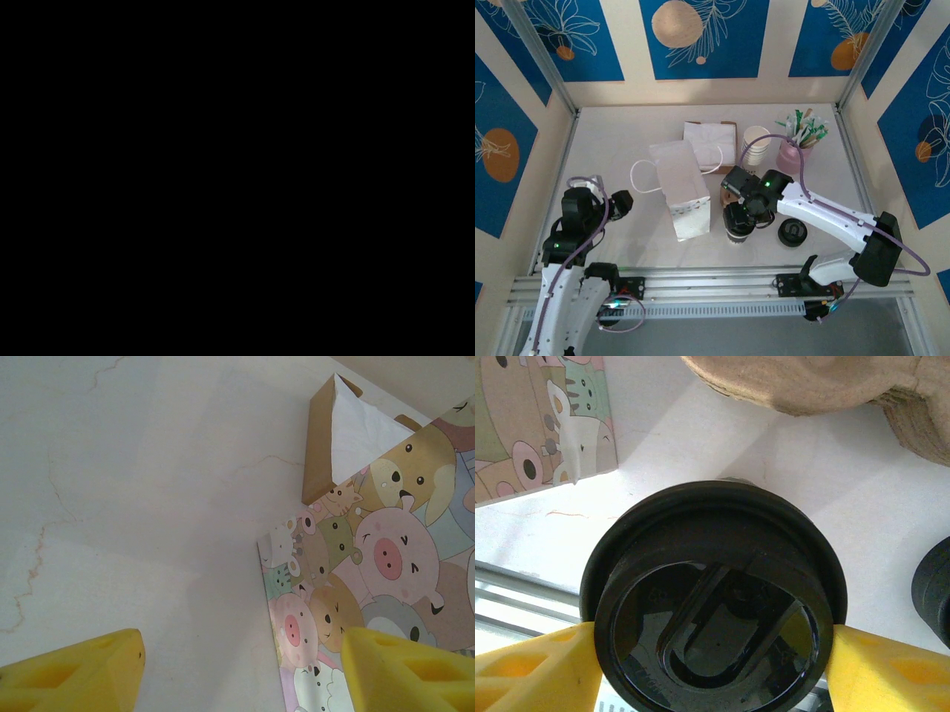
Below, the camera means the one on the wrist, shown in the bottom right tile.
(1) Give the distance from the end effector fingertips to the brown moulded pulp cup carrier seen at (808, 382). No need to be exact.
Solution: 4 in
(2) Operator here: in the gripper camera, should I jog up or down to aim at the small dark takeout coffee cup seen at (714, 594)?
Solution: up
